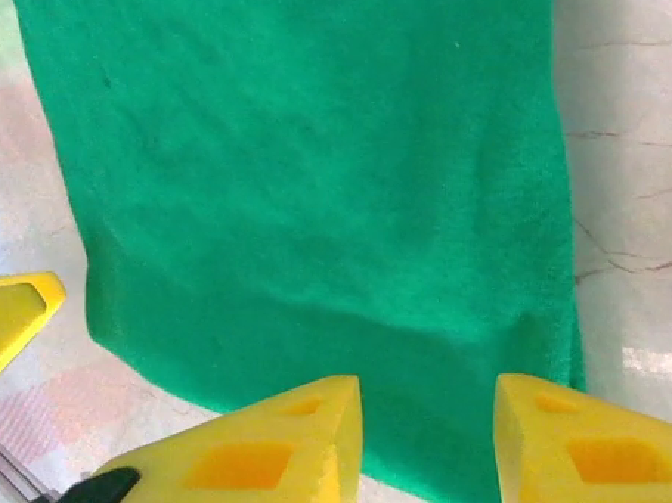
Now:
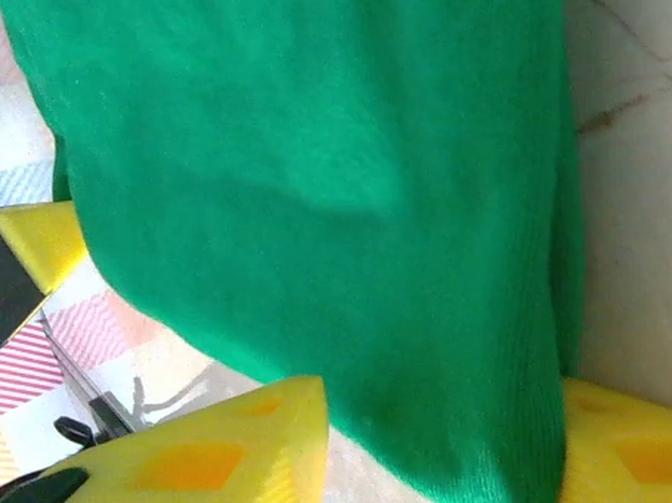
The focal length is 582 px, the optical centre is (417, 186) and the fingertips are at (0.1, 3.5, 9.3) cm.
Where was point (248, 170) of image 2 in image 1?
[331, 296]
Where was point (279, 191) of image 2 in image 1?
[359, 311]
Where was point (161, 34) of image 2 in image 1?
[258, 196]
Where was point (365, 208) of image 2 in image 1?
[438, 326]
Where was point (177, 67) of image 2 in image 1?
[272, 220]
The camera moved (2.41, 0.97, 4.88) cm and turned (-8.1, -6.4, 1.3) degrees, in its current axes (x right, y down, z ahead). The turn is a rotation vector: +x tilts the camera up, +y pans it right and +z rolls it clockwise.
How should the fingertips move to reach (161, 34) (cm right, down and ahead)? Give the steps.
In image 1: (258, 196)
Lens distortion: small
Corrected for the turn = (258, 196) rotated by (8.1, 6.4, -1.3) degrees = (325, 117)
Shift in x = 325 - 161 = 164 px
Pixels from centre = 325 - 417 = -92 px
Depth = (focal length · move right - pixels from centre · move ahead) / shift = (582 · 2.41 - (-92) · 4.88) / 164 = (1402.62 - (-448.96)) / 164 = 1851.58 / 164 = 11.3 cm
Right of the camera = (x - centre x) · depth / focal length = (161 - 417) · 11.3 / 582 = -5.0 cm
Down from the camera = (y - centre y) · depth / focal length = (34 - 186) · 11.3 / 582 = -3.0 cm
Offset = (right, down, depth) - fingertips = (-5.0, -3.0, 11.3) - (0.1, 3.5, 9.3) = (-5.1, -6.5, 2.0) cm
If I closed now, would that point be between the fingertips? no
